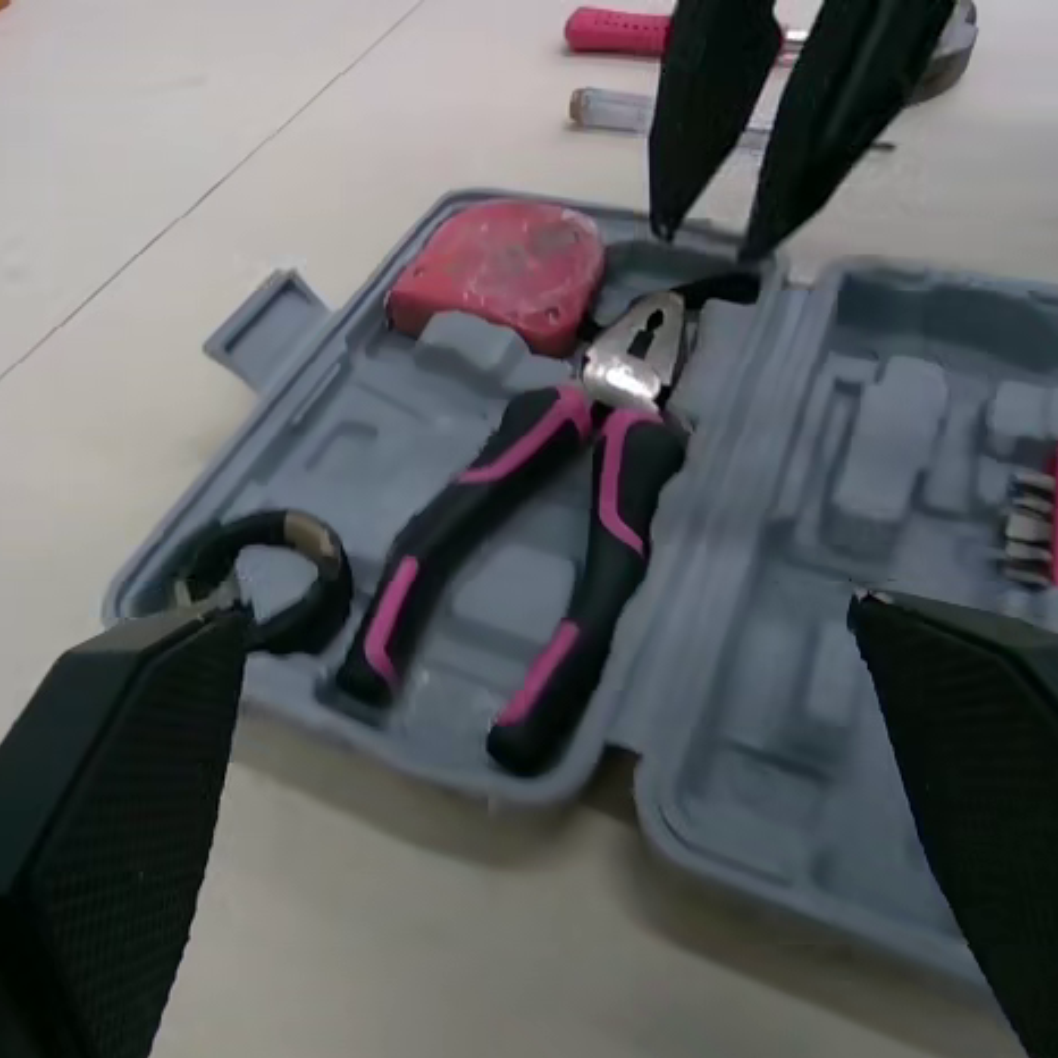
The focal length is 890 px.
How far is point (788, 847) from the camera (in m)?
0.156
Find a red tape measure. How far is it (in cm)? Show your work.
Position in the image: (496, 262)
Opposite edges: (413, 258), (597, 285)
Size in the image = √((597 - 413)² + (285 - 258)²) = 186 px
Real size ≈ 5.9 cm
Distance = focal length × real size / size in the image = 890 × 5.9 / 186 = 28.2 cm
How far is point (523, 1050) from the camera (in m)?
0.159
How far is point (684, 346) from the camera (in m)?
0.258
